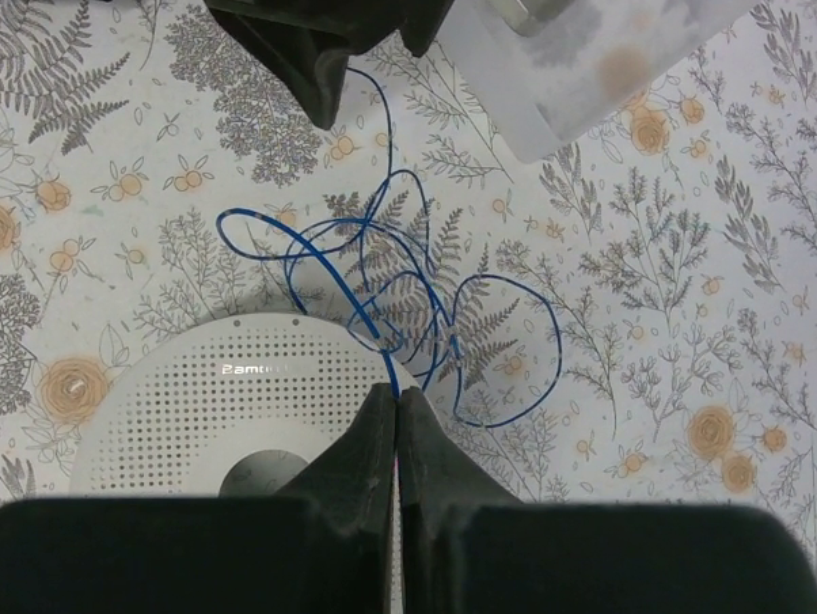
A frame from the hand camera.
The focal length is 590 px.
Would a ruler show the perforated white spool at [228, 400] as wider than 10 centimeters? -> No.
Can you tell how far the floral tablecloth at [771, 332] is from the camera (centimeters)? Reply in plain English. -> The camera is separated from the floral tablecloth at [771, 332] by 43.8 centimeters.
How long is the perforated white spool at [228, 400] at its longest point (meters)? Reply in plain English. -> Judging from the image, the perforated white spool at [228, 400] is about 0.159 meters long.
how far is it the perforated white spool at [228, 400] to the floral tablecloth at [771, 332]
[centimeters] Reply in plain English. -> In the real scene, the perforated white spool at [228, 400] and the floral tablecloth at [771, 332] are separated by 39.3 centimeters, point to point.
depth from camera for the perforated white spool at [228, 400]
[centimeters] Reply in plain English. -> The perforated white spool at [228, 400] lies at roughly 30.4 centimeters from the camera.
